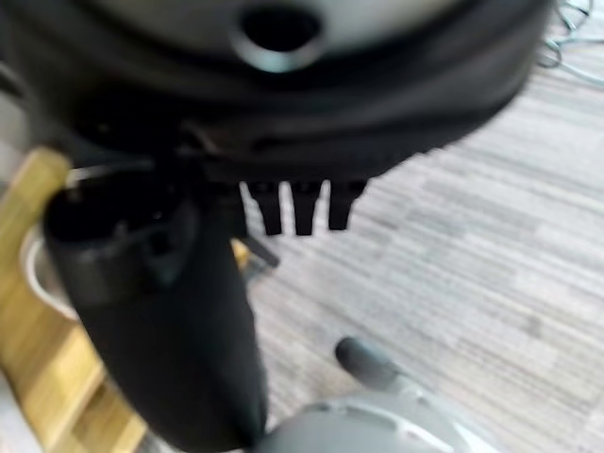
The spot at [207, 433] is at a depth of 68 millimeters.
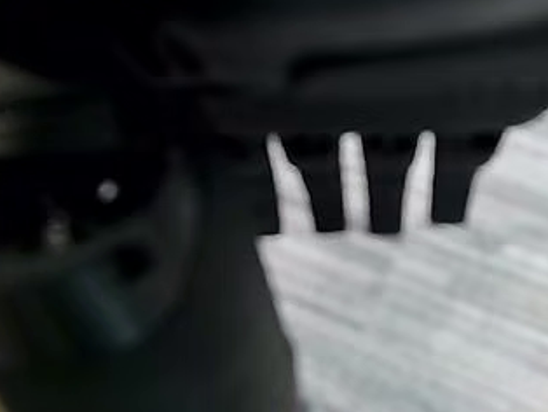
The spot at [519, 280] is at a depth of 524 millimeters.
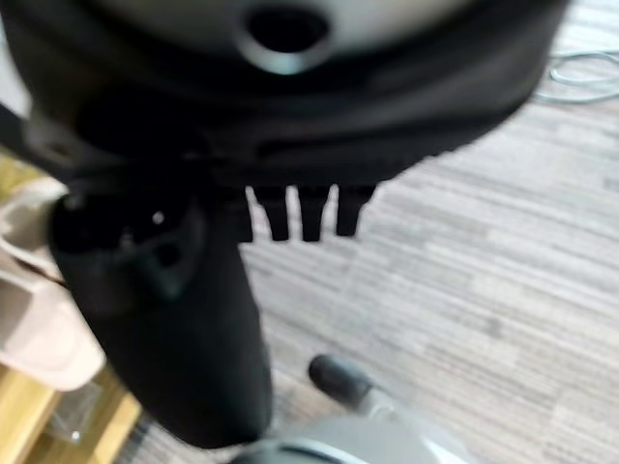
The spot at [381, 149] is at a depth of 55 millimeters.
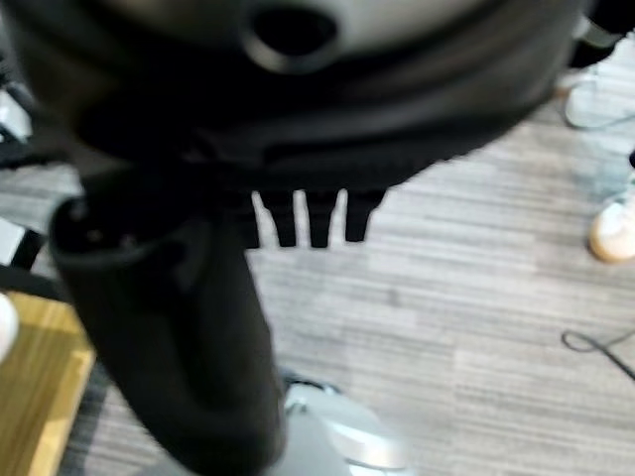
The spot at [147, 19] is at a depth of 38 millimeters.
